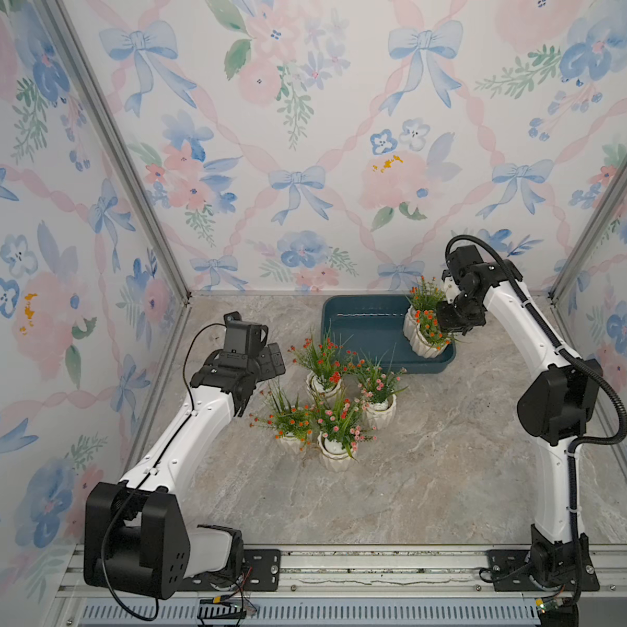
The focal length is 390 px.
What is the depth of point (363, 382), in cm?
87.7
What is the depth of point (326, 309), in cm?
110.5
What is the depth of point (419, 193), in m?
1.018
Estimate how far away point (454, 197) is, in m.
1.017
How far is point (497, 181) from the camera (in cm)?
98.5
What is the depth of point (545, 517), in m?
0.660
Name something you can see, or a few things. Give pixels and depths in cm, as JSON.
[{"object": "teal plastic storage box", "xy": [370, 327], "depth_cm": 115.3}]
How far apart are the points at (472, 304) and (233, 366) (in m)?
0.466
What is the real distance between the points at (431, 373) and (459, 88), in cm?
66.4
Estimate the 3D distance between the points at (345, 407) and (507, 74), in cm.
76.6
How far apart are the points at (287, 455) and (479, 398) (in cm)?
50.3
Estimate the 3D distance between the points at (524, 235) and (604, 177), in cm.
22.4
